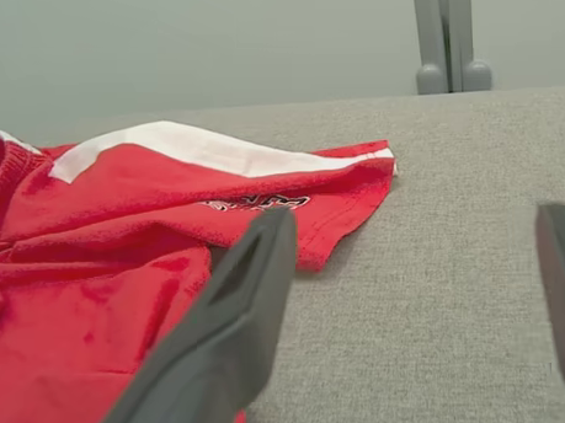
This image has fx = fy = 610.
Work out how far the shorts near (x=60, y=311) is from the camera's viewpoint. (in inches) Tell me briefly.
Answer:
It's roughly 14.1 inches from the lens.
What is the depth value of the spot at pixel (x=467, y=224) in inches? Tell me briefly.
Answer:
Roughly 13.3 inches from the viewpoint.
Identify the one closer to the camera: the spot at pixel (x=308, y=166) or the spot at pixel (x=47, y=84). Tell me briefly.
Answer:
The spot at pixel (x=308, y=166) is nearer the lens.
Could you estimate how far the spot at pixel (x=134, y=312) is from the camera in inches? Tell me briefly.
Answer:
I'd estimate 12.0 inches.
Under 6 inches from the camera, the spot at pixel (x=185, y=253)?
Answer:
No.
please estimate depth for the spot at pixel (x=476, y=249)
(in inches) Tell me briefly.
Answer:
I'd say 12.6 inches.
